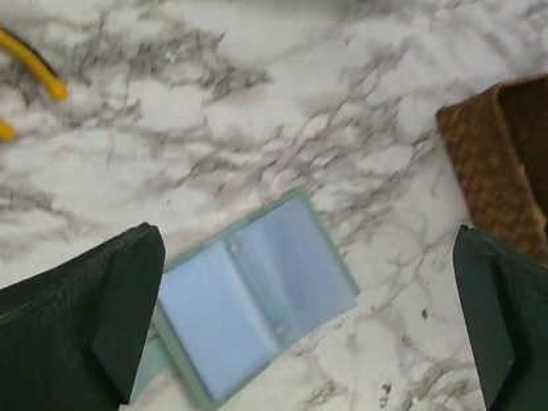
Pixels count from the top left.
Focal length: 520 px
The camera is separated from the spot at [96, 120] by 38 cm.
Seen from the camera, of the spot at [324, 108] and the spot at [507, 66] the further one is the spot at [507, 66].
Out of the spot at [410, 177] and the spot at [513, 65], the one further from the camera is the spot at [513, 65].
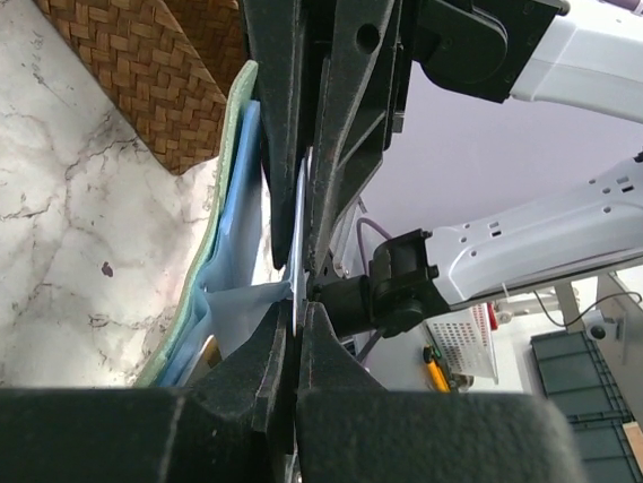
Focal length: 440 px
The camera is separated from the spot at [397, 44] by 18 cm.
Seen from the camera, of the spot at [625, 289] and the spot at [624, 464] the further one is the spot at [624, 464].
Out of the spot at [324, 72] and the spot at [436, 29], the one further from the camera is the spot at [436, 29].
